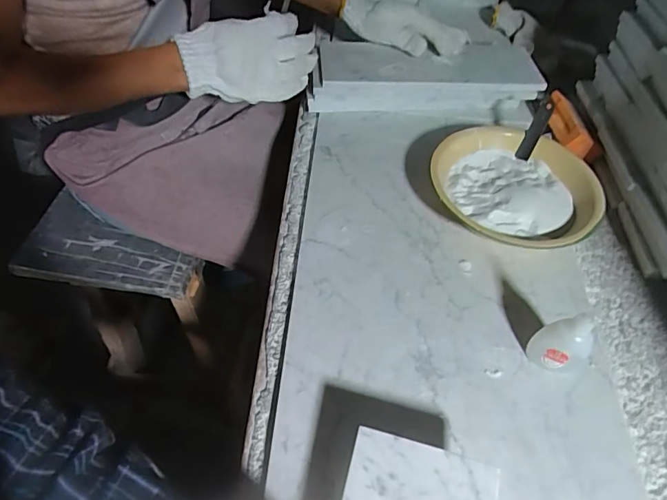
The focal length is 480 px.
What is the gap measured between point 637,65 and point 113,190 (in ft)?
2.152

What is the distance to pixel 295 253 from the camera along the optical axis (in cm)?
51.5

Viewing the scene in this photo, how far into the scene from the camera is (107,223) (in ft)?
2.357

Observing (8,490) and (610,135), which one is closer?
(8,490)

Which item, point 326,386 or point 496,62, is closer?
point 326,386

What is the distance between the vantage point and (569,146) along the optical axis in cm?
59.6

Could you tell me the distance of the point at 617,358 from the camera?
0.466 metres

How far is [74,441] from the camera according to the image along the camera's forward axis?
0.298m

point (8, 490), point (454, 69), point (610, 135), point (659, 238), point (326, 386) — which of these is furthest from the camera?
point (454, 69)

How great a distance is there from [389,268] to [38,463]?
336 millimetres

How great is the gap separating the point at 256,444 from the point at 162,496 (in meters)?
0.104

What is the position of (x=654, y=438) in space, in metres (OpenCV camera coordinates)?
(0.283, 0.166, 0.420)

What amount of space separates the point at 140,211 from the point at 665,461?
0.628 metres

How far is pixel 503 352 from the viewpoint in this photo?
0.449 metres

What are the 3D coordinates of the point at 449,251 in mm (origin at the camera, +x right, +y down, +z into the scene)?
(126, 2, 517)

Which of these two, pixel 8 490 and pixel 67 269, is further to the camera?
pixel 67 269

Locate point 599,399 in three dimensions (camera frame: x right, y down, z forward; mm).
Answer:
(239, 134, 428)

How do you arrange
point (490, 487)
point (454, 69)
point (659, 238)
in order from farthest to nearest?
point (454, 69) → point (659, 238) → point (490, 487)

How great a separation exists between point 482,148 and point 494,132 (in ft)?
0.075

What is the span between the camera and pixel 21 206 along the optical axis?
164.9 centimetres

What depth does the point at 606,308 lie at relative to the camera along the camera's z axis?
500 millimetres

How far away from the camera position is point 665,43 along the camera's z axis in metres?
0.509

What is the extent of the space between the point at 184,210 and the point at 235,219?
68 millimetres
